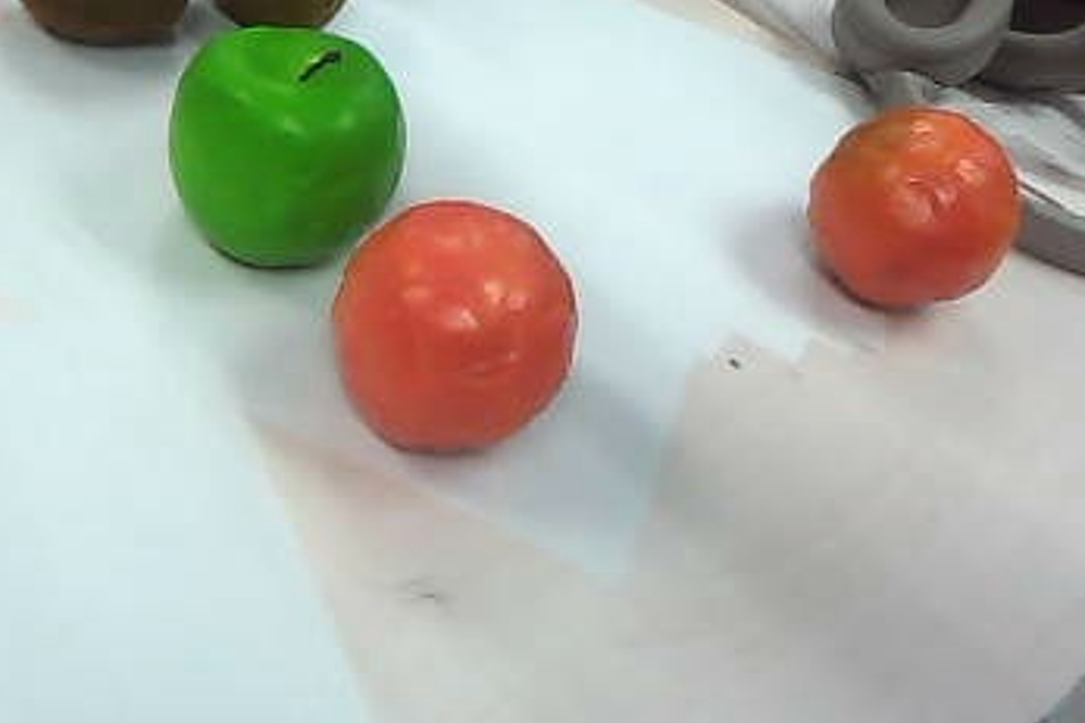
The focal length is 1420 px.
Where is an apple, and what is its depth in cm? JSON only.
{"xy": [282, 123], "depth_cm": 45.0}
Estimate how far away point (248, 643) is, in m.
0.378
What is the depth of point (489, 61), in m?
0.639
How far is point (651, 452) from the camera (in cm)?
47.3
